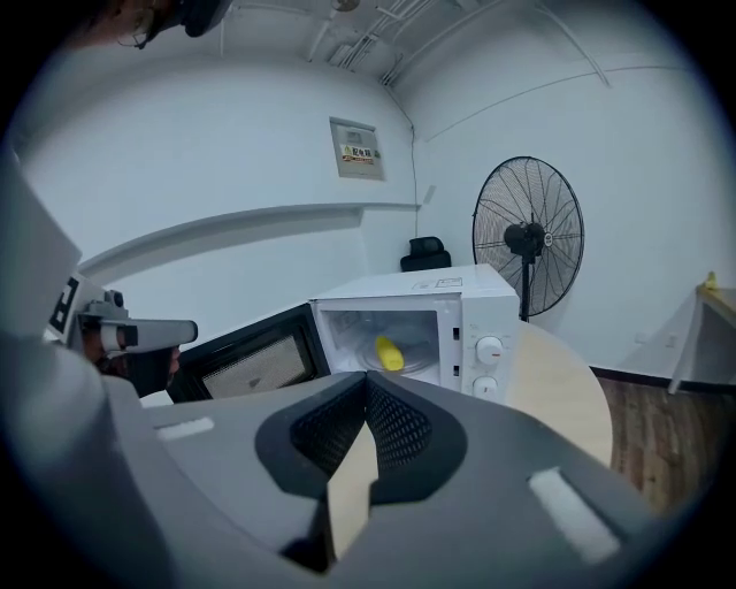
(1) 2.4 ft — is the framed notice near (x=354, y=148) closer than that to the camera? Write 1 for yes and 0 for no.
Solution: 0
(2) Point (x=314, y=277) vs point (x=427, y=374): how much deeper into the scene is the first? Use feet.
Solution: 2.8 ft
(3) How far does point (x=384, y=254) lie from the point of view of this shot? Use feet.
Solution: 4.6 ft
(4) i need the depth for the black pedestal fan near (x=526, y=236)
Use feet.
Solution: 2.2 ft
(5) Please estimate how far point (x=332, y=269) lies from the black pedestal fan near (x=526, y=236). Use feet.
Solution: 4.0 ft
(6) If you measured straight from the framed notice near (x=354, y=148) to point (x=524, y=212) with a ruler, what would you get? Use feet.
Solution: 4.2 ft
